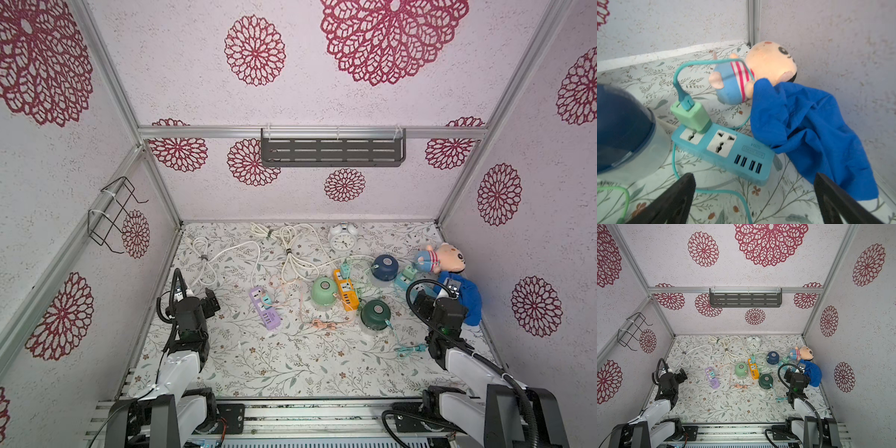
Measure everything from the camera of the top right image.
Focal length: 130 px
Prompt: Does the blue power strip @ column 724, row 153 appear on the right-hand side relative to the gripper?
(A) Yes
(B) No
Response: (B) No

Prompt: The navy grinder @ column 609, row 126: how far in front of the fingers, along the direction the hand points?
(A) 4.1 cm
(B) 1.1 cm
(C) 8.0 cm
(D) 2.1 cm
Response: (A) 4.1 cm

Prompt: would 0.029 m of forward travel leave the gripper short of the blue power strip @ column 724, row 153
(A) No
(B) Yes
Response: (B) Yes

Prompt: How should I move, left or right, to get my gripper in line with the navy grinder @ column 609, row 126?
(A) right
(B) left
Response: (B) left

